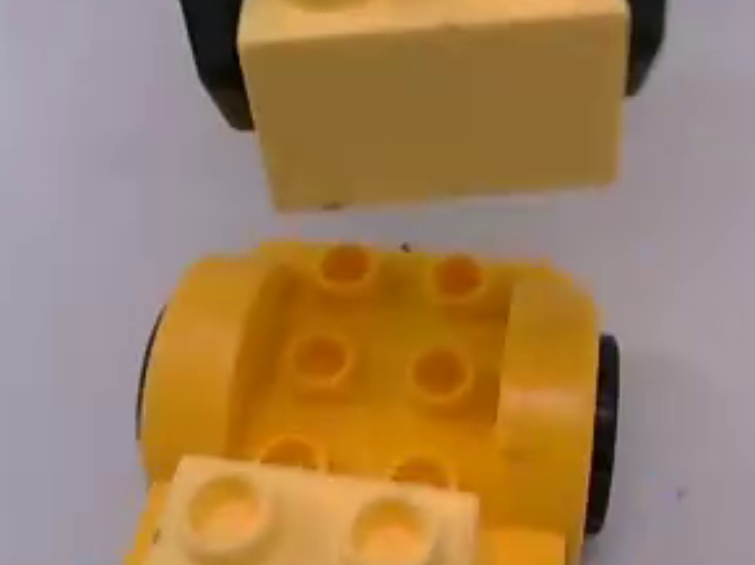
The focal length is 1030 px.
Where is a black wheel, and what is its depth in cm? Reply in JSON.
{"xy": [602, 451], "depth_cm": 12.8}
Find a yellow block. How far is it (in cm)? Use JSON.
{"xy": [350, 360], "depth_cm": 12.8}
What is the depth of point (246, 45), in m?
0.082
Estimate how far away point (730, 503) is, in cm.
14.4
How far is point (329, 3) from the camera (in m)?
0.083
